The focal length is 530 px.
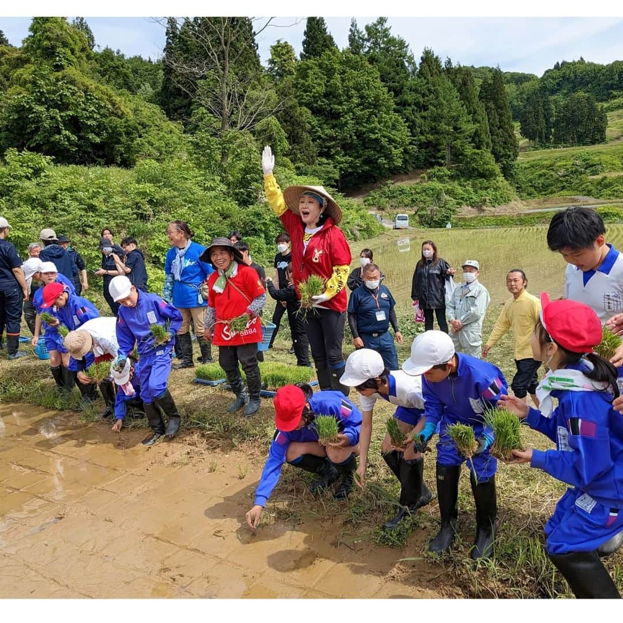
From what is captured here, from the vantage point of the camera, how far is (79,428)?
579 centimetres

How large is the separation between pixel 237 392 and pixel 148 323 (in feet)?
3.91

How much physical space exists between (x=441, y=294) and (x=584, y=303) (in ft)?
14.6

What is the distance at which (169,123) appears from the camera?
2580 cm

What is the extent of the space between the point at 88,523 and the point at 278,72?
48591 mm

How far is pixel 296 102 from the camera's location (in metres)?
35.9

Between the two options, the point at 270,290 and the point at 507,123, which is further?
the point at 507,123

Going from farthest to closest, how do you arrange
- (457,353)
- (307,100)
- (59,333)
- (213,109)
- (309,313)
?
(307,100) → (213,109) → (59,333) → (309,313) → (457,353)

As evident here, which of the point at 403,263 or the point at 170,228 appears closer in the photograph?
the point at 170,228

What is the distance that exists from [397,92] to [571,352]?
48541 mm

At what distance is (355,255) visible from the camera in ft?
70.9

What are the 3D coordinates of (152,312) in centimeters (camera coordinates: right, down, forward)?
(-157, 1, 520)

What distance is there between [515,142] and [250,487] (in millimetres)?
51522

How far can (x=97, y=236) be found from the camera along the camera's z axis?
44.7 feet

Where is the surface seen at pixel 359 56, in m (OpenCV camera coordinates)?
(4.07, -21.76, 44.94)

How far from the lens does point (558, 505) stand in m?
2.54

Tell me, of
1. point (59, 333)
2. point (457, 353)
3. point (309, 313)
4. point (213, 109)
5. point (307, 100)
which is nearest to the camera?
point (457, 353)

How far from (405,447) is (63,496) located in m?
2.95

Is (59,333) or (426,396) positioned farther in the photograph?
(59,333)

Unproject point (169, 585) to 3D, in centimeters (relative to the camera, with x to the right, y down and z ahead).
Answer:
(-87, 168, 321)

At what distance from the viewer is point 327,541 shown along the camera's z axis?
11.7 feet

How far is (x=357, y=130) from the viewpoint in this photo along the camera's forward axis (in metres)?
41.4

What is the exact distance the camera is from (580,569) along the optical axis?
7.65ft
